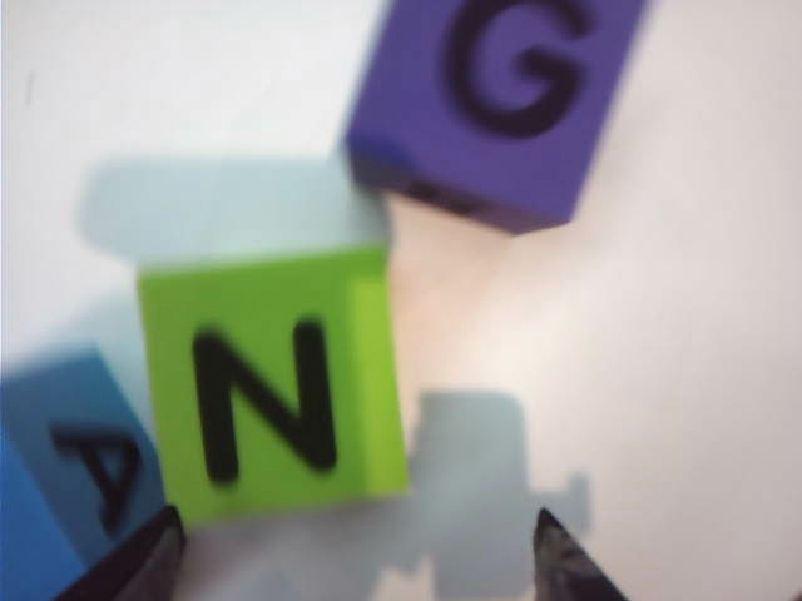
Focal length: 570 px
Turning the picture 90 degrees clockwise into portrait, which half would hold the blue block near (88, 453), the bottom or top? -> Top.
Which way could the lime green block near (255, 303) slide in the image and risk hitting the purple block near (483, 105), left or right? -> Right.
A curtain drawn sideways across the camera's view hides the purple block near (483, 105) sooner than the lime green block near (255, 303). Was it drawn from the right or left? -> Right.
As the wrist camera sees it, which direction, left or right, takes the gripper away from contact with the blue block near (88, 453)? -> Right.
